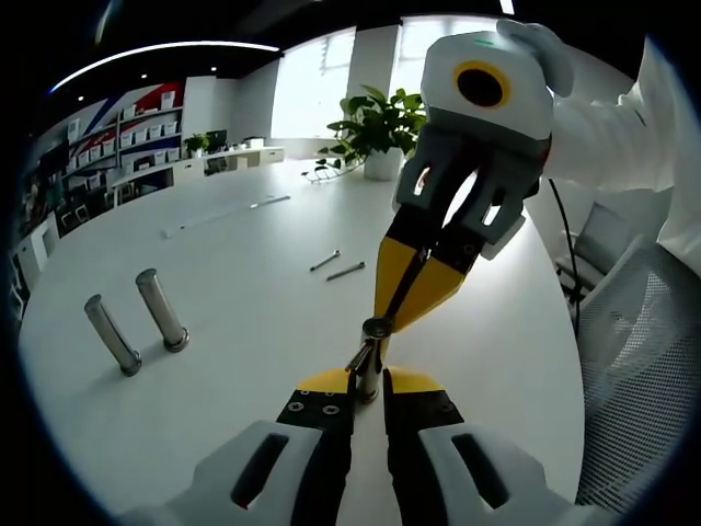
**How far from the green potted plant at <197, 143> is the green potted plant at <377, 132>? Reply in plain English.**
Straight line: 2.931 m.

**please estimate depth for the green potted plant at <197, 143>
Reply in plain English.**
Somewhere near 2.125 m.

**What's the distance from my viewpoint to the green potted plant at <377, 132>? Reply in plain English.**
0.663 m.

